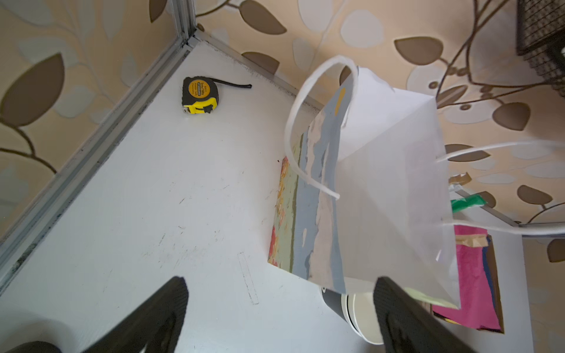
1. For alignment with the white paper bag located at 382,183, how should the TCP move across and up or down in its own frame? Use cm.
The gripper should go 14.8 cm to the right and 5.2 cm down.
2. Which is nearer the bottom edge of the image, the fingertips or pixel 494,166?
The fingertips are nearer the bottom of the image than pixel 494,166.
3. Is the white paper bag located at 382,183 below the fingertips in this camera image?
No.
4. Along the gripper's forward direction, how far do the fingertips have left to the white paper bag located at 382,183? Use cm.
Estimated 19.2 cm.
